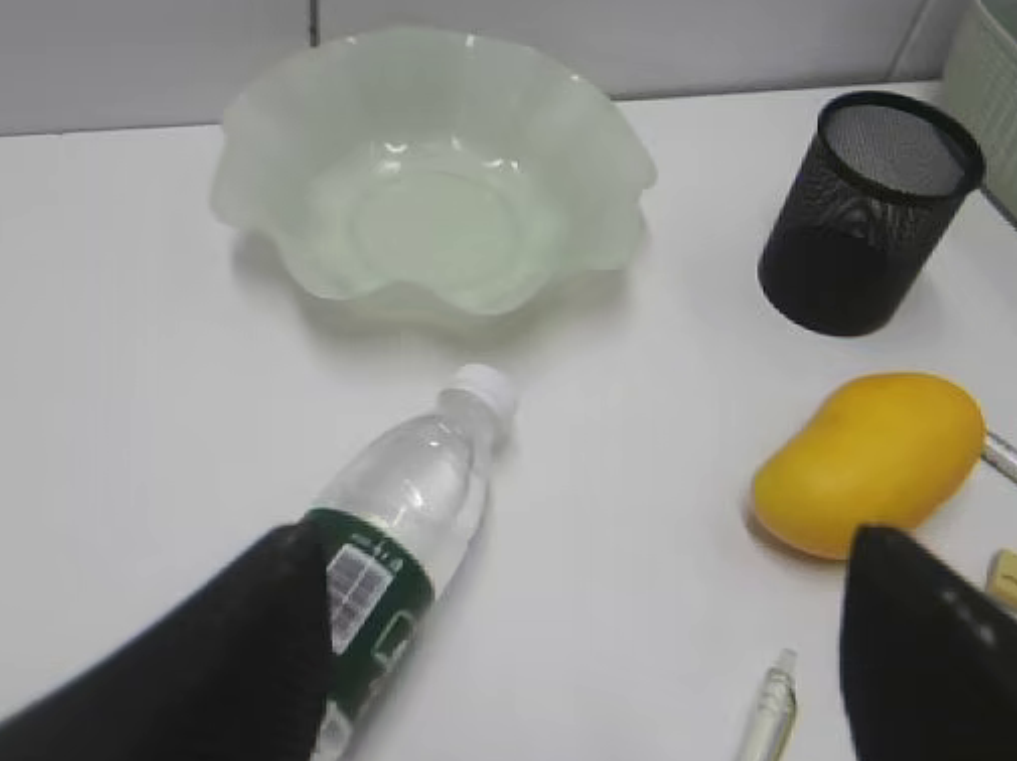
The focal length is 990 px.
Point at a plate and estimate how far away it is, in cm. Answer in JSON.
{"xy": [431, 166], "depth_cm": 55.6}
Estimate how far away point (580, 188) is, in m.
0.534
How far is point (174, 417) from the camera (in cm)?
43.2
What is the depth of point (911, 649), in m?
0.098
